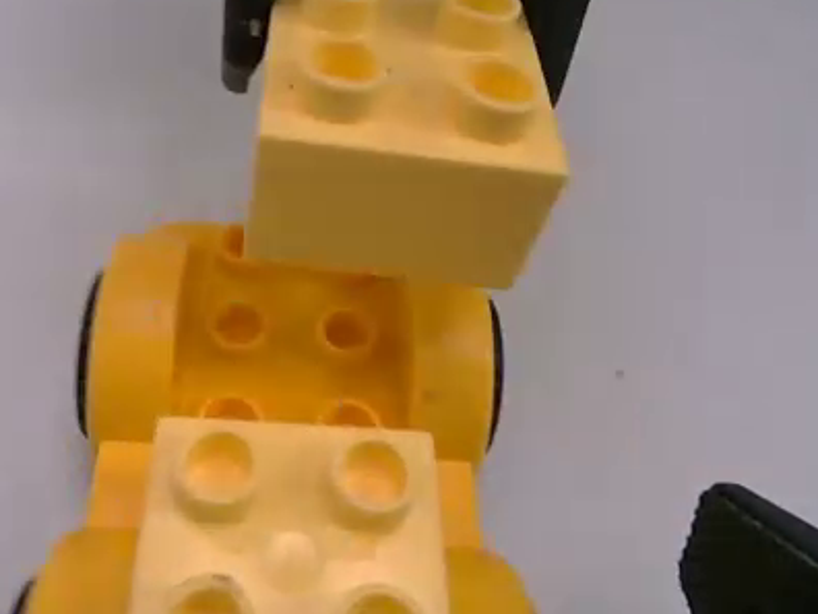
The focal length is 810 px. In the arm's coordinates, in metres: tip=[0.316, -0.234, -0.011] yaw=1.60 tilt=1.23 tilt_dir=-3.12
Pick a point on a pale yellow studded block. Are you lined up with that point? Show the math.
Pale yellow studded block: pixel (292, 610)
Spot straight below the gripper: (298, 534)
Gap right in the image ≈ -0.001 m
Gap up in the image ≈ -0.012 m
Image right, in the arm's axes = (cos(yaw), sin(yaw)) = (cos(1.60), sin(1.60)) = (-0.029, 1.000)
Image up, in the arm's axes = (-sin(yaw), cos(yaw)) = (-1.000, -0.029)
Move = gap right × image right + gap up × image up = -0.001 × (-0.029, 1.000) + (-0.012) × (-1.000, -0.029) = (0.012, -0.001) m
Target = tip + move = (0.316, -0.234) + (0.012, -0.001) = (0.328, -0.235) m
Distance to move = √(0.012² + (-0.001)²) = 0.012 m
Lined up (within 0.02 m)? 0.012 < 0.02, so yes
